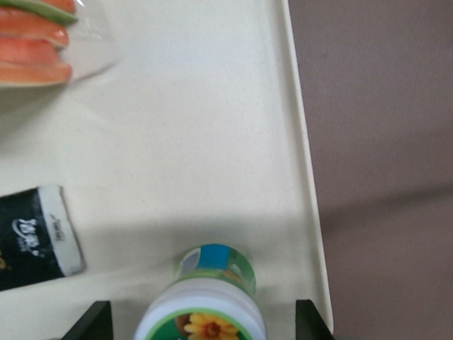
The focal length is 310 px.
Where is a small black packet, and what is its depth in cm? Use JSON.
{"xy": [19, 241], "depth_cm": 17.2}
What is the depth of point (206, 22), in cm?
18.3
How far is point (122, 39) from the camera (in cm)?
18.6
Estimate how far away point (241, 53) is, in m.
0.18
